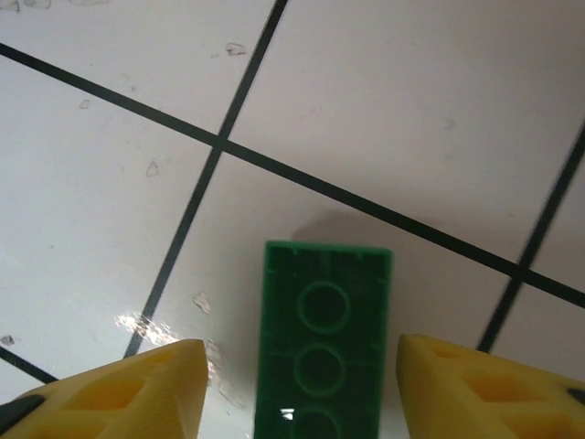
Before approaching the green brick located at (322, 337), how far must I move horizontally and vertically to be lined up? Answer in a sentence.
Move the gripper 0.5 centimetres to the right and 0.6 centimetres up.
